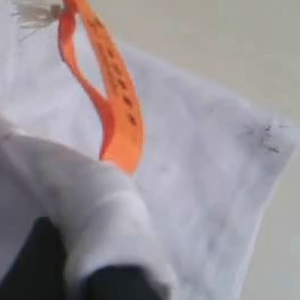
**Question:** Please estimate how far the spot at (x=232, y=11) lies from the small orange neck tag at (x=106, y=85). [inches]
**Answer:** 3.8

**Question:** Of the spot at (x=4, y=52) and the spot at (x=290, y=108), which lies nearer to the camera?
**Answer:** spot at (x=4, y=52)

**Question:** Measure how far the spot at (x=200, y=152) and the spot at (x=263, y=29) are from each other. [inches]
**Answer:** 3.5

